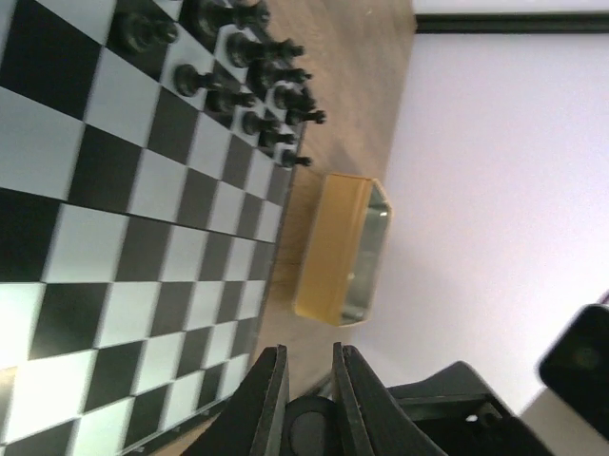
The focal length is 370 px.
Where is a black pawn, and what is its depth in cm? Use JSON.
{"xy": [188, 81], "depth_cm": 18.5}
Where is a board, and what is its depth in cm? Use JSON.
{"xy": [143, 203], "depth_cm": 18.2}
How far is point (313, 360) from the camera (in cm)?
56.2
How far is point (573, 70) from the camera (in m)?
0.713
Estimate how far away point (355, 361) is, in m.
0.079
